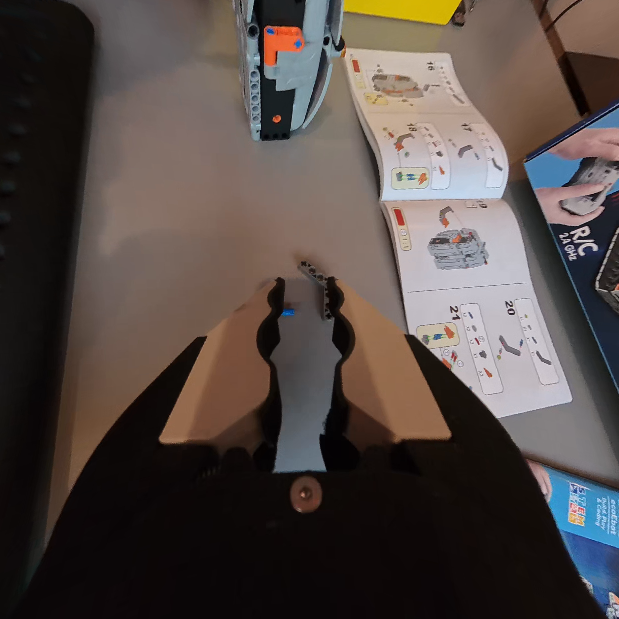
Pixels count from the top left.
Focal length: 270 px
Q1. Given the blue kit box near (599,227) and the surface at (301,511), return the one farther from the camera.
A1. The blue kit box near (599,227), it's more distant.

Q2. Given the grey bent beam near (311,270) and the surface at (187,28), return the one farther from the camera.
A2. The surface at (187,28), it's more distant.

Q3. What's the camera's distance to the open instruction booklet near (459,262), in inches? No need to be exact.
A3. The open instruction booklet near (459,262) sits about 9in away.

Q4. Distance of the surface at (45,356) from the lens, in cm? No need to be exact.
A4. About 16cm.

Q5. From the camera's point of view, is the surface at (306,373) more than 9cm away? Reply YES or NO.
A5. YES

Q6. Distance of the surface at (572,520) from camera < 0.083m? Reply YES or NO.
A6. NO

